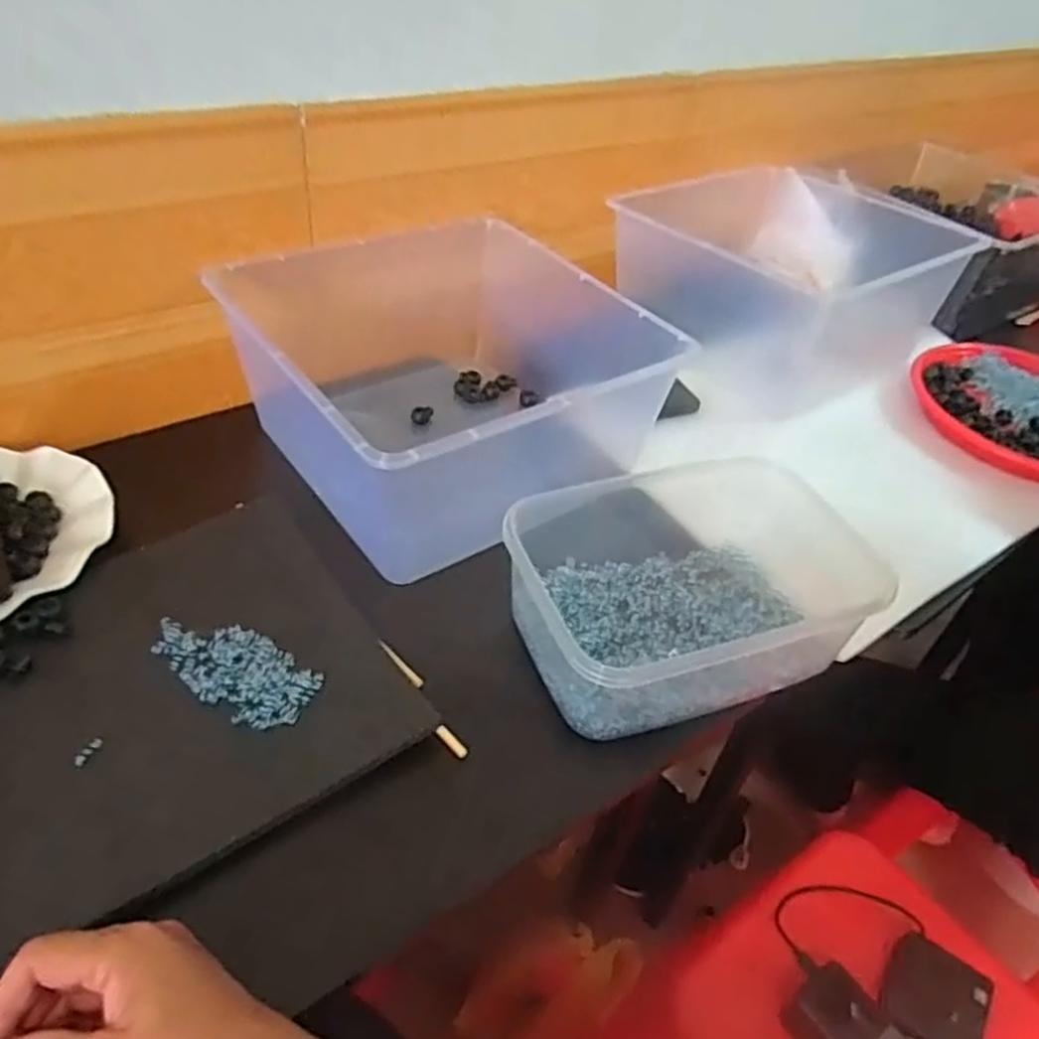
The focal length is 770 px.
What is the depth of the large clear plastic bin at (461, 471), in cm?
68.3
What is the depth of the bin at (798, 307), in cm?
89.6
